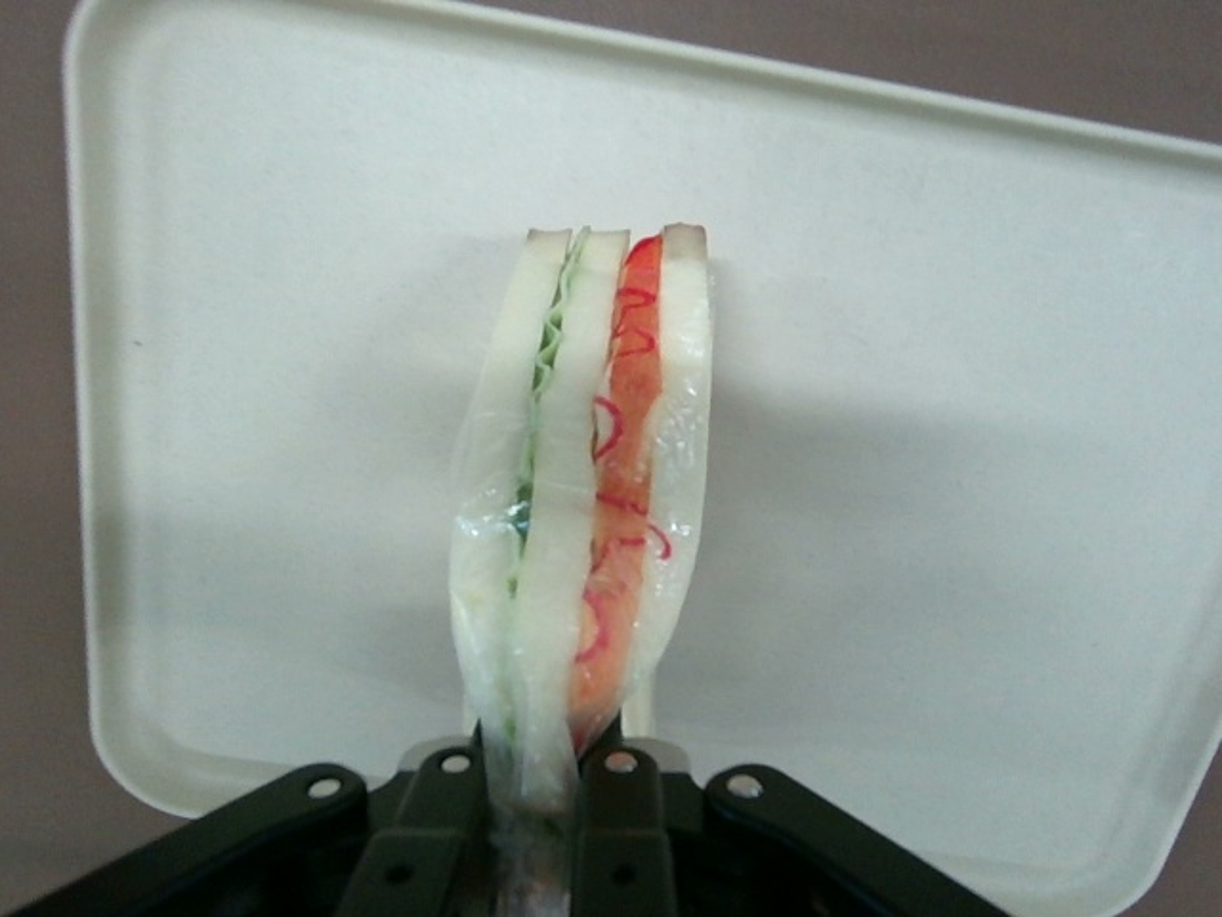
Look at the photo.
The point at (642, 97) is 0.0 cm above the table.
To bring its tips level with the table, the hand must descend 8.3 cm.
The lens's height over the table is 22.6 cm.
